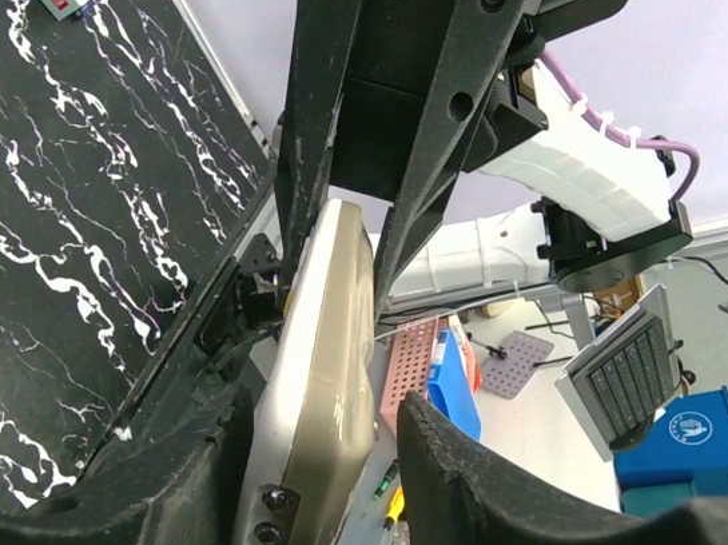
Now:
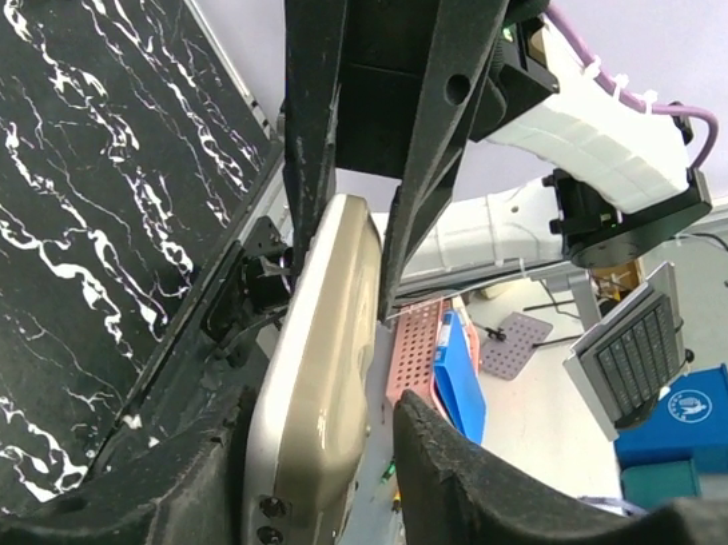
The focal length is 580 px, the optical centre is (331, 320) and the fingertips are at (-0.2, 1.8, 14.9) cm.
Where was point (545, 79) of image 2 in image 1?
[535, 116]
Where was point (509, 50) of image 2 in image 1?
[502, 89]
